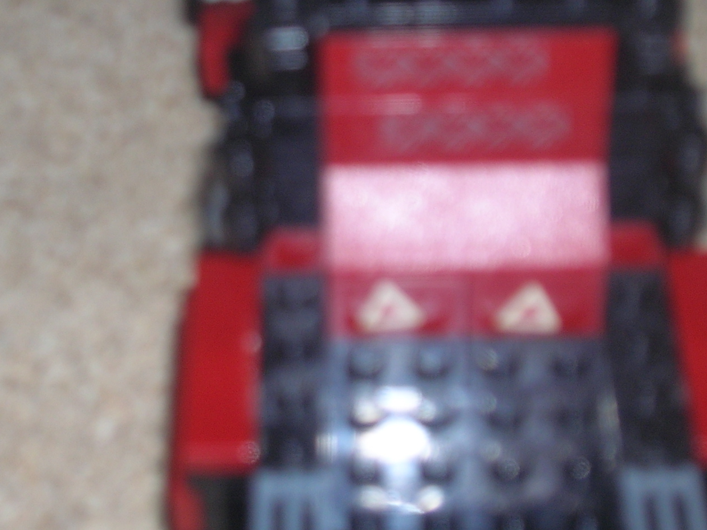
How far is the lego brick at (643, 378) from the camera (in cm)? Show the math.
Edge pixels: (629, 270), (658, 464)
Real size ≈ 2.3 cm
Size in pixels = √((658 - 629)² + (464 - 270)²) = 196 px
Focal length ≈ 2030 px
Distance from the camera = focal length · real size / size in pixels = 2030 · 2.3 / 196 = 23.8 cm
